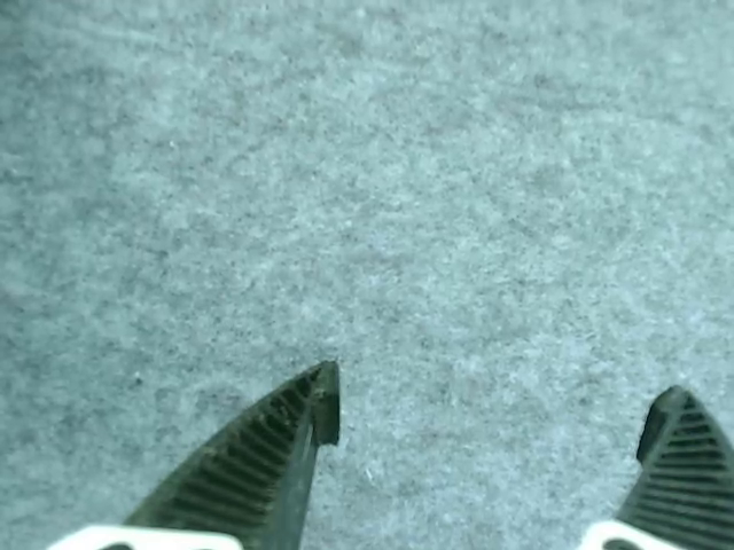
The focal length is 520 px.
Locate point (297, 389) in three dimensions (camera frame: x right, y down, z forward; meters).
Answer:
(-0.018, 0.026, 0.119)

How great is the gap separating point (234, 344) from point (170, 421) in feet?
0.09

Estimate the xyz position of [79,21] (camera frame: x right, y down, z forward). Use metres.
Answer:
(-0.092, -0.079, 0.160)

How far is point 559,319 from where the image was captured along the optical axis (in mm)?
157

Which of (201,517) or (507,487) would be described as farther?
(507,487)

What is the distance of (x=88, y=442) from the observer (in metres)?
0.14

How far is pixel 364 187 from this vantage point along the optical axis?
158 millimetres

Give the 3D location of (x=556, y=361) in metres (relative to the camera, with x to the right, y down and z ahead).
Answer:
(0.053, 0.026, 0.154)

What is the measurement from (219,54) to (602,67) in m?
0.12

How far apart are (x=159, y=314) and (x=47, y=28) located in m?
0.10

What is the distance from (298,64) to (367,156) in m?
0.04

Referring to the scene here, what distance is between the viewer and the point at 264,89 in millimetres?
161

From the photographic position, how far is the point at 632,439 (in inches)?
5.98

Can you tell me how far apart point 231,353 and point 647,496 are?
0.353ft

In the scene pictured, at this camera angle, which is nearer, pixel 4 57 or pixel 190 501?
pixel 190 501

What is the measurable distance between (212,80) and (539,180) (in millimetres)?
107

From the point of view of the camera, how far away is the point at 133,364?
0.14 metres

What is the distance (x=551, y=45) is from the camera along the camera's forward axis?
0.17 meters

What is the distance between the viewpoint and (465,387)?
0.15m

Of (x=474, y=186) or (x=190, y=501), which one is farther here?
(x=474, y=186)

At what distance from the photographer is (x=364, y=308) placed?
0.15 m
